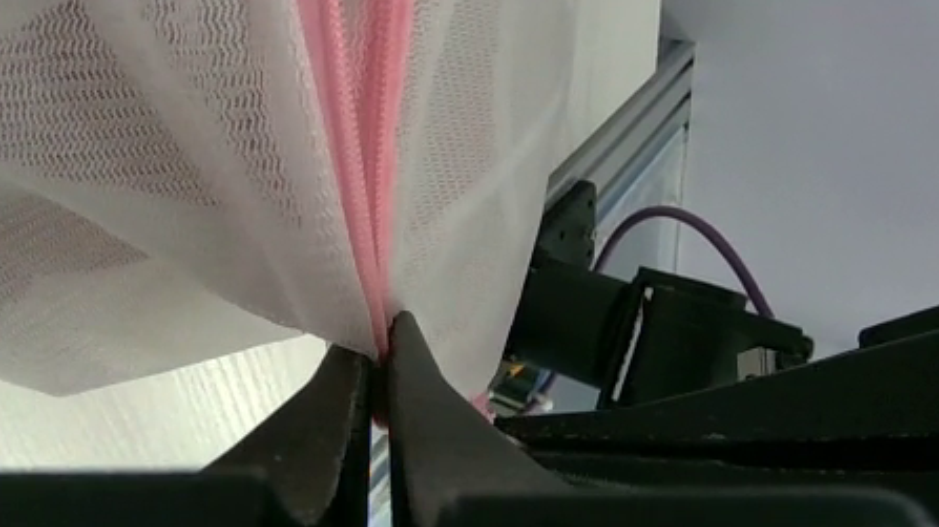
- the laundry bag at (66, 110) left-right offset: Left: 1.9 in
- the laundry bag at (66, 110) depth (from camera): 5.1 in
